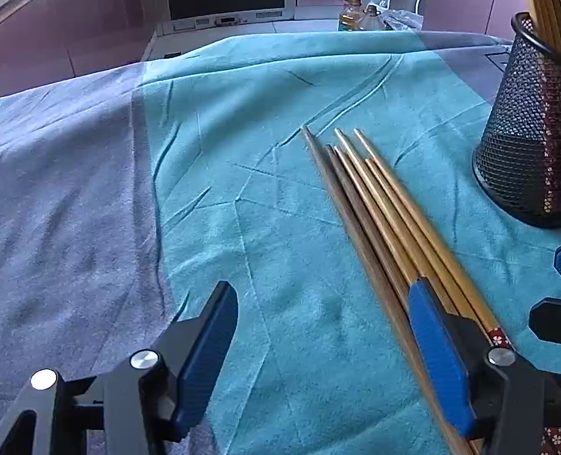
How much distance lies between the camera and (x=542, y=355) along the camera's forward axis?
0.406ft

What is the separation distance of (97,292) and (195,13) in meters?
2.326

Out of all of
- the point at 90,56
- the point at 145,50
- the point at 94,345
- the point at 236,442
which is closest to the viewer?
the point at 236,442

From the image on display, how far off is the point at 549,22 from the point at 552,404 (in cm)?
19.0

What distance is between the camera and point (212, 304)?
104 mm

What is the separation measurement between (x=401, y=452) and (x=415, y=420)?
14mm

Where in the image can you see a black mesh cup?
(560,131)

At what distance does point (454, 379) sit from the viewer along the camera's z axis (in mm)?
73

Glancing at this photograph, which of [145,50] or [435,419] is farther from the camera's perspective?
[145,50]

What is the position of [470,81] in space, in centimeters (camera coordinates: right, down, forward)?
(15.9, -12.2, 26.2)

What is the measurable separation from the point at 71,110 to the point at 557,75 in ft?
1.009

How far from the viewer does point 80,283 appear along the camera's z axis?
0.509ft

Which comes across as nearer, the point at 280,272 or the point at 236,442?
the point at 236,442

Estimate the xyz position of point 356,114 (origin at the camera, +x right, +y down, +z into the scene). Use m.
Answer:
(0.049, -0.074, 0.231)

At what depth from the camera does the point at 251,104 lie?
9.10 inches

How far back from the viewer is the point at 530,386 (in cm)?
5.9

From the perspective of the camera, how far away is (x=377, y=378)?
12.8 centimetres

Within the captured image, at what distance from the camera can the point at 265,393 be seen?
126 millimetres
